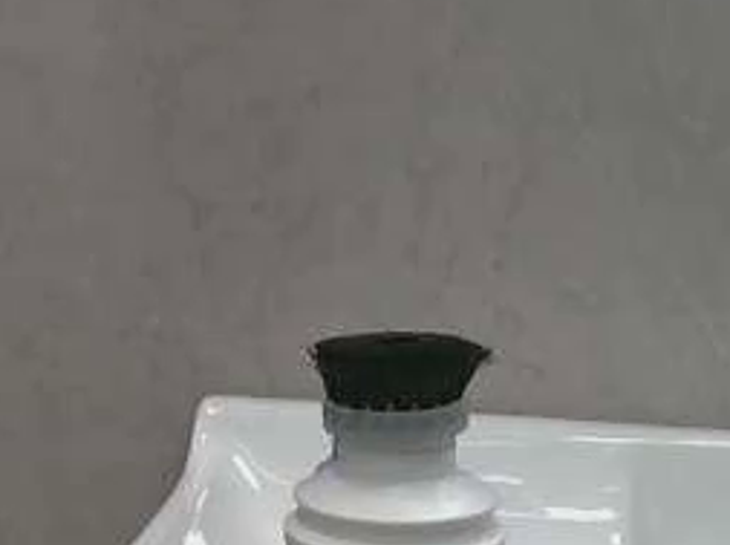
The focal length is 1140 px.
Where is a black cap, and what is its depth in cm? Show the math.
Position in the image: (382, 370)
Edge pixels: (318, 371), (474, 371)
Apparent size = 474 - 318 = 156 px
True size ≈ 2.8 cm
Depth = focal length × true size / apparent size = 1140 × 2.8 / 156 = 20.5 cm
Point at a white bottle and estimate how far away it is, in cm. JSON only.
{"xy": [393, 529], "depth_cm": 19.4}
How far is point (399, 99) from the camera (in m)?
0.560
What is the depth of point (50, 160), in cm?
57.5
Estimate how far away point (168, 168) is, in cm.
57.2
